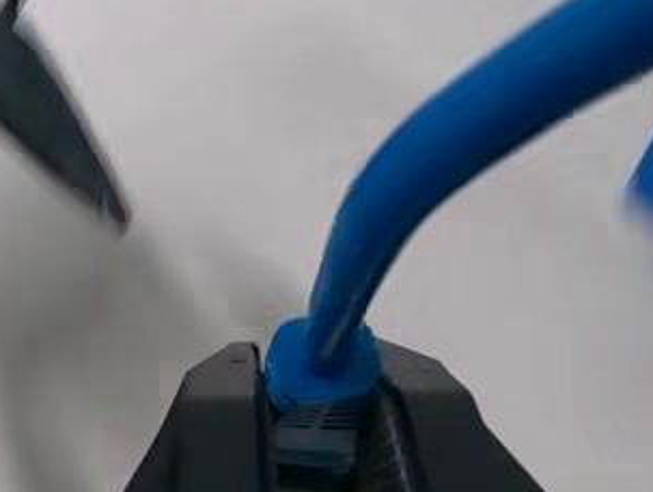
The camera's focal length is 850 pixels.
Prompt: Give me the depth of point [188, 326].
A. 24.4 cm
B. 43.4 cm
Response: A. 24.4 cm

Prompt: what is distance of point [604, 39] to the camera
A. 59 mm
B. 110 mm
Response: A. 59 mm

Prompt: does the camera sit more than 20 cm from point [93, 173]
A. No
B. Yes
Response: A. No

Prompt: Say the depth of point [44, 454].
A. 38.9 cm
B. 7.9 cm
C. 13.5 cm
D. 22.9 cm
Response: D. 22.9 cm

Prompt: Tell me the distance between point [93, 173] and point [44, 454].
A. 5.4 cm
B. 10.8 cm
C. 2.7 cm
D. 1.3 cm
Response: B. 10.8 cm

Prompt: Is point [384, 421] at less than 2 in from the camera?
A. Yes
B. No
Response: B. No

